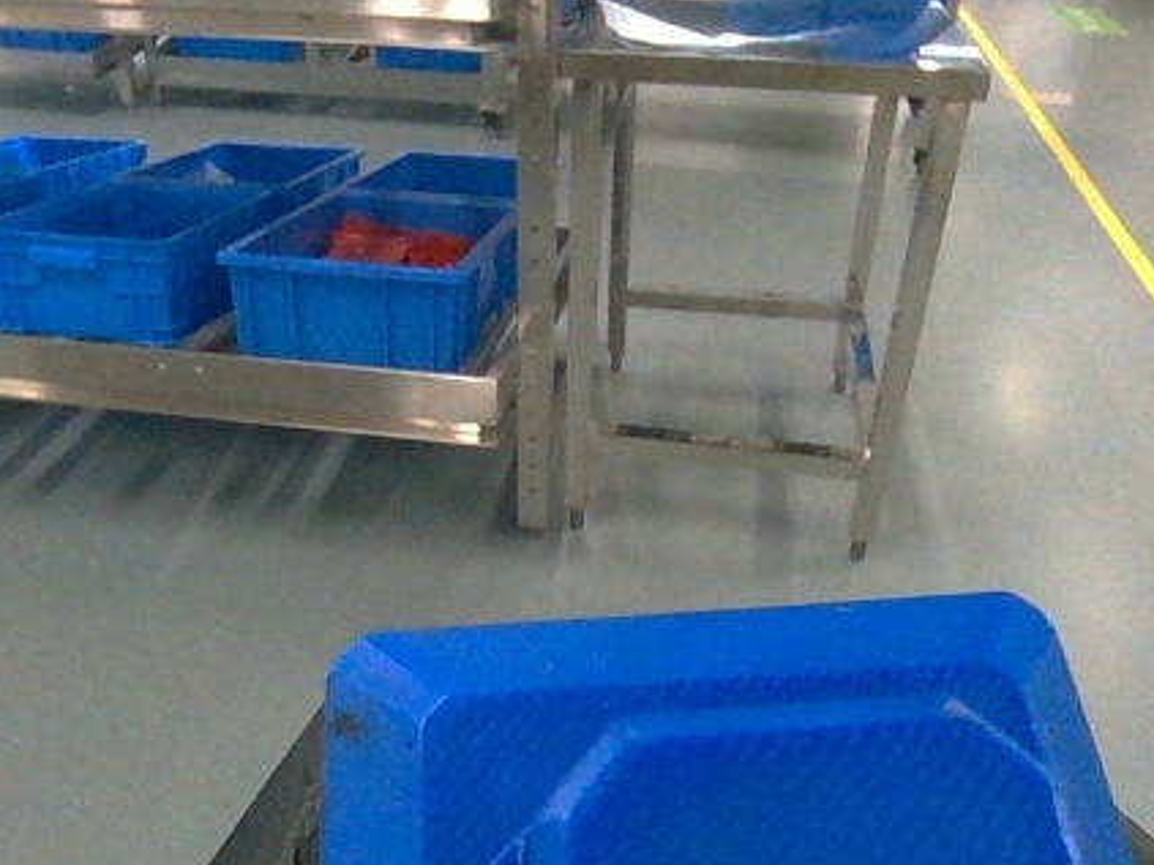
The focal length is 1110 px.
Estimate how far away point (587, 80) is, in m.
1.427
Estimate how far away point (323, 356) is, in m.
1.563
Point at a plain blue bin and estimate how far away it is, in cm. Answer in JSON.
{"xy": [797, 844], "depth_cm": 6.4}
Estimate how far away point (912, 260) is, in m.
1.492
